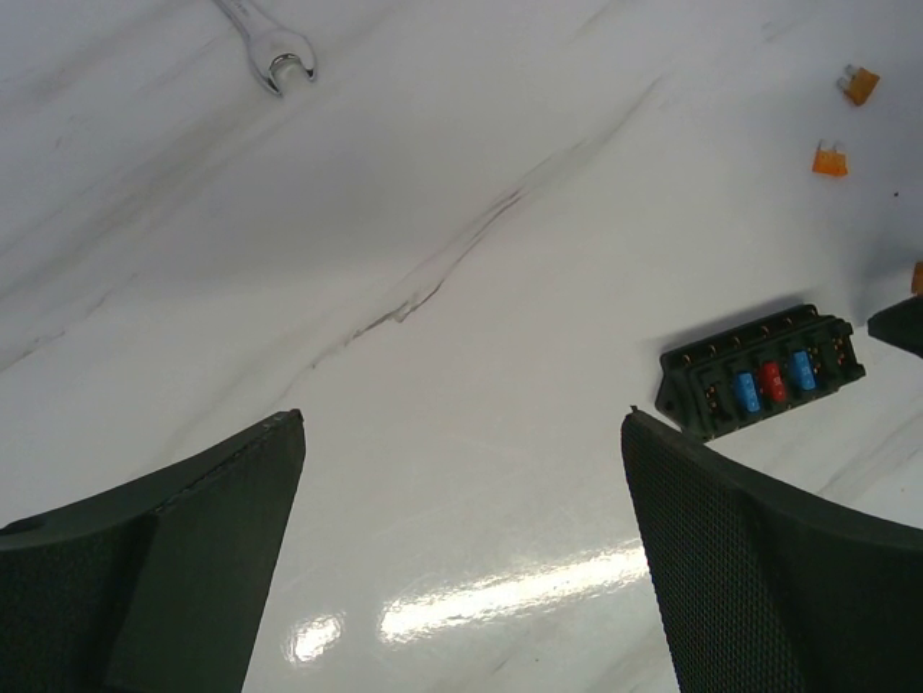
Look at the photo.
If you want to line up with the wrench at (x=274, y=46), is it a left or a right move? left
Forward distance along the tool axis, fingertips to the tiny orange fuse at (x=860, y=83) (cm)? 24.1 cm
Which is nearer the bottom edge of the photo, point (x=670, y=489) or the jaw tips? point (x=670, y=489)
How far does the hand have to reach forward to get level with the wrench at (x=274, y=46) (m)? 0.214 m
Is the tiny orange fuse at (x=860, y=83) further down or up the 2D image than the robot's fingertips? up
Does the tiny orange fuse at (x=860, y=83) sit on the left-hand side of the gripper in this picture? no
